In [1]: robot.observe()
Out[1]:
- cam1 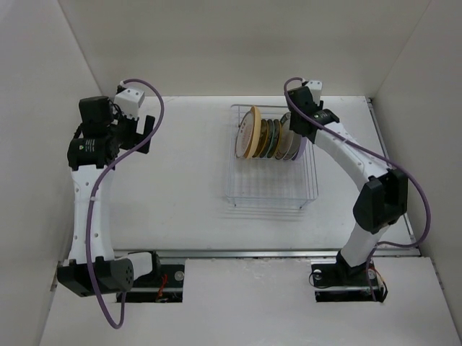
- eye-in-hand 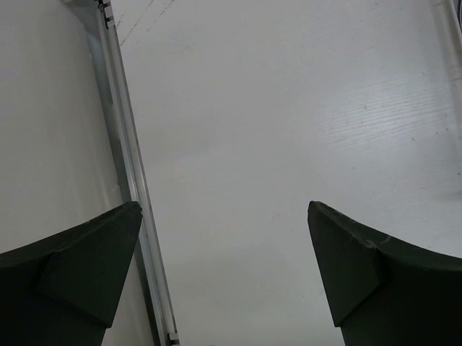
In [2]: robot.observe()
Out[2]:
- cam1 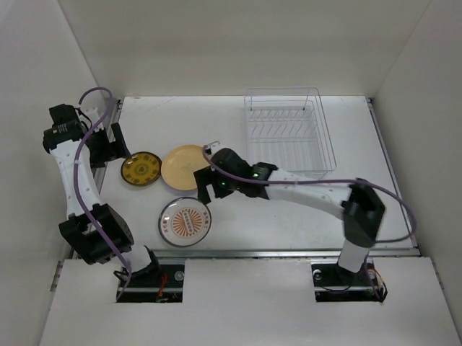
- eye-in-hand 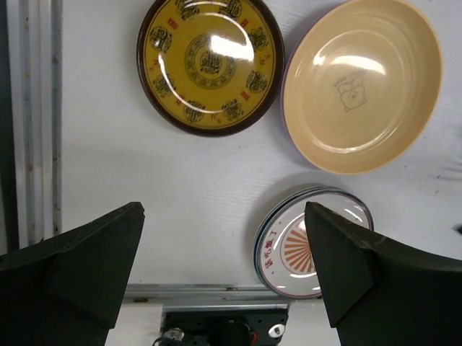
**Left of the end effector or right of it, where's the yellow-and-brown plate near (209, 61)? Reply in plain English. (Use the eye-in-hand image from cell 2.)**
With respect to the fingers, the yellow-and-brown plate near (209, 61) is located on the left.

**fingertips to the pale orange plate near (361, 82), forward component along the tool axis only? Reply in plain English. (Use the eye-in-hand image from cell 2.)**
Along the gripper's pointing direction, the pale orange plate near (361, 82) lies ahead of the fingertips by 23.0 cm.

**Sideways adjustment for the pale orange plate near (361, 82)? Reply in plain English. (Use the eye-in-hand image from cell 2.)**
The left/right displacement of the pale orange plate near (361, 82) relative to the tool tip is 16.7 cm to the right.

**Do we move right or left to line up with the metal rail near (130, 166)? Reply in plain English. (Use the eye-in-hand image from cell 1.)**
Measured against the claw, the metal rail near (130, 166) lies left.

